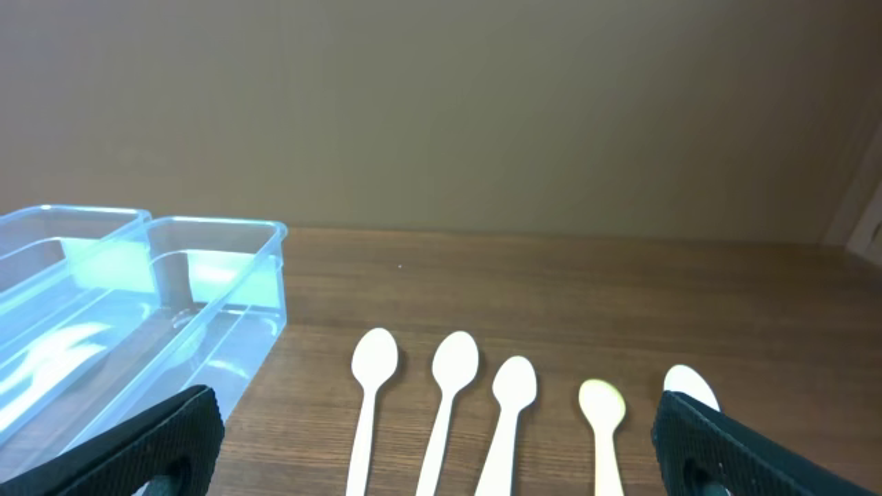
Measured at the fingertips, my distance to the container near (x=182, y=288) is 42.8 cm.
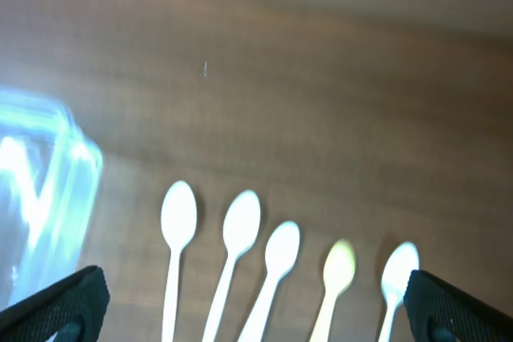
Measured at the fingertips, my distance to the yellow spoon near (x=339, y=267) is 26.5 cm.
